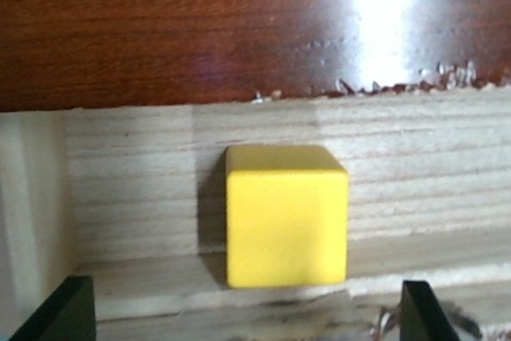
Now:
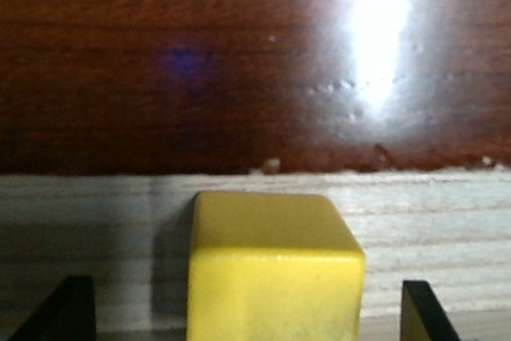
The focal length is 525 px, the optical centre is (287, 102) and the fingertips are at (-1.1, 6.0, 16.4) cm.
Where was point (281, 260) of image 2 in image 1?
[289, 177]
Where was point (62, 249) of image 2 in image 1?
[131, 194]
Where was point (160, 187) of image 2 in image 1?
[200, 144]
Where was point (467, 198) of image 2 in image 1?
[430, 143]
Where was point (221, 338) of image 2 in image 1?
[251, 234]
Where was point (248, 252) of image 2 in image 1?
[266, 172]
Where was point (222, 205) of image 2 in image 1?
[246, 151]
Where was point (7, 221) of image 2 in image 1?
[90, 174]
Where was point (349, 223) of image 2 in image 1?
[342, 166]
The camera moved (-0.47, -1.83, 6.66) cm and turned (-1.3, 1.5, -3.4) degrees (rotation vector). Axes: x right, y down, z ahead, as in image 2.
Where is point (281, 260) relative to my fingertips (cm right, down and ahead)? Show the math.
In image 1: (289, 177)
Lens distortion: small
Corrected for the turn = (289, 177) rotated by (1.3, -1.5, 3.4) degrees = (271, 164)
Shift in y = 164 - 260 = -96 px
Pixels from centre = 164 - 102 = 62 px
Depth = (focal length * move down - pixels from centre * move ahead) / shift = (525 * (-1.83) - 62 * 6.66) / (-96) = (-960.75 - 412.92) / (-96) = -1373.67 / (-96) = 14.3 cm
Right of the camera = (x - centre x) * depth / focal length = (281 - 287) * 14.3 / 525 = -0.2 cm
Down from the camera = (y - centre y) * depth / focal length = (260 - 102) * 14.3 / 525 = 4.3 cm
From the fingertips = (right, down, depth) - fingertips = (-0.2, 4.3, 14.3) - (-1.1, 6.0, 16.4) = (0.9, -1.7, -2.1) cm
Between the fingers? no
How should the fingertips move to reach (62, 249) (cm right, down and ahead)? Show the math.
In image 1: (131, 194)
Lens distortion: small
Corrected for the turn = (131, 194) rotated by (1.3, -1.5, 3.4) degrees = (112, 173)
Shift in y = 173 - 249 = -76 px
Pixels from centre = 173 - 102 = 71 px
Depth = (focal length * move down - pixels from centre * move ahead) / shift = (525 * (-1.83) - 71 * 6.66) / (-76) = (-960.75 - 472.86) / (-76) = -1433.61 / (-76) = 18.9 cm
Right of the camera = (x - centre x) * depth / focal length = (62 - 287) * 18.9 / 525 = -8.1 cm
Down from the camera = (y - centre y) * depth / focal length = (249 - 102) * 18.9 / 525 = 5.3 cm
From the fingertips = (right, down, depth) - fingertips = (-8.1, 5.3, 18.9) - (-1.1, 6.0, 16.4) = (-7.0, -0.7, 2.5) cm
Between the fingers? no
